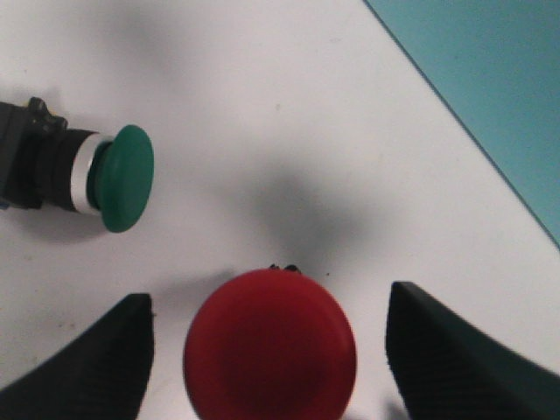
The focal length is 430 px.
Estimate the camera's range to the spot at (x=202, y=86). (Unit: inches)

7.3 inches

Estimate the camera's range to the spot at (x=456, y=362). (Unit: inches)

3.2 inches

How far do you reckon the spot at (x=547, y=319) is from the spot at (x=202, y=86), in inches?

6.9 inches

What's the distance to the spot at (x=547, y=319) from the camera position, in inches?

7.1 inches

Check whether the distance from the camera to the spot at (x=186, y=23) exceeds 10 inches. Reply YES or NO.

NO

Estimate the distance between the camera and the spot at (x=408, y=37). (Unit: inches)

7.5 inches

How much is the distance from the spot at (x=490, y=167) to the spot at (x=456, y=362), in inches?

5.1 inches

